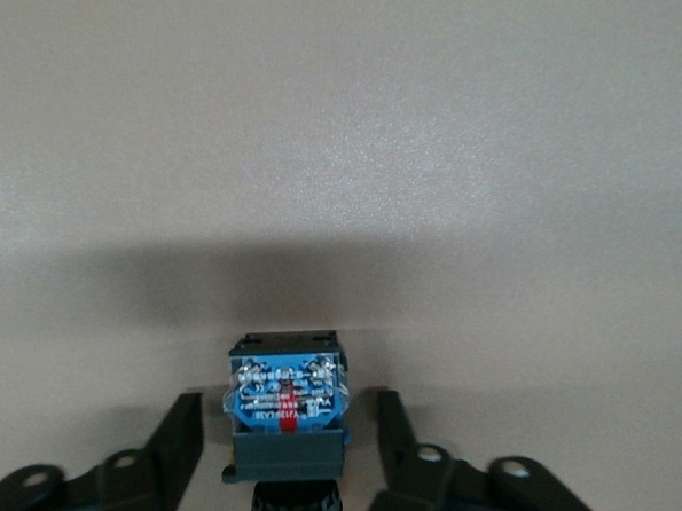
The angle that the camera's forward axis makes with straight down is 4 degrees.
